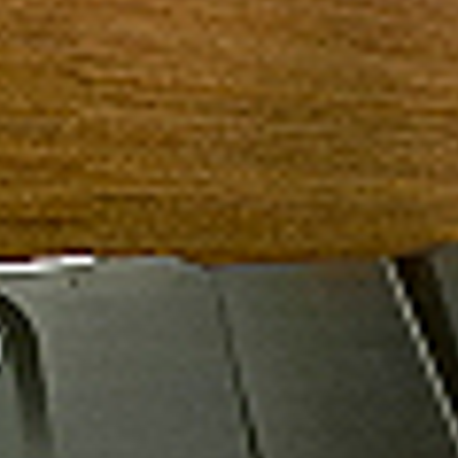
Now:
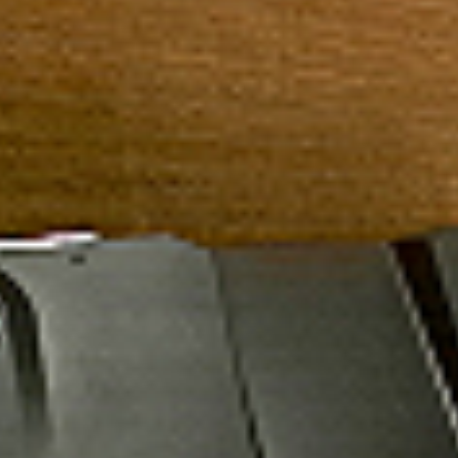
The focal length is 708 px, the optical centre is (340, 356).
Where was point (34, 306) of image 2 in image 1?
[35, 328]
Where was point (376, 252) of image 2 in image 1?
[376, 266]
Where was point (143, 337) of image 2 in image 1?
[144, 358]
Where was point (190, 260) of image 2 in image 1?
[189, 282]
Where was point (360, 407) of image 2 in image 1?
[361, 424]
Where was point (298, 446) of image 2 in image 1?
out of view
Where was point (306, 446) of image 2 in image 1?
out of view
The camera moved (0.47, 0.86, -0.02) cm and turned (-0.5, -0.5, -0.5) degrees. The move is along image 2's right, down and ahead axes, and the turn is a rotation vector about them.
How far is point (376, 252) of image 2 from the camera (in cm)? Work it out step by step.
Match in image 1: (376, 266)
Lens distortion: small
With the camera's turn undone = (376, 266) rotated by (0.5, 0.5, 0.5) degrees = (383, 260)
Parallax in y = 260 - 252 = 8 px, too small to triangulate
Depth by eye: about 63.2 cm
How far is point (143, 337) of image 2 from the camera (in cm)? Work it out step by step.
Match in image 1: (144, 358)
Lens distortion: small
With the camera's turn undone = (144, 358) rotated by (0.5, 0.5, 0.5) degrees = (151, 350)
Parallax in y = 350 - 337 = 13 px
Pixels from centre = 350 - 356 = -6 px
Depth = (focal length * move down - pixels from centre * move ahead) / parallax = (708 * 0.86 - (-6) * (-0.02)) / 13 = (608.88 - 0.12) / 13 = 608.76 / 13 = 46.8 cm
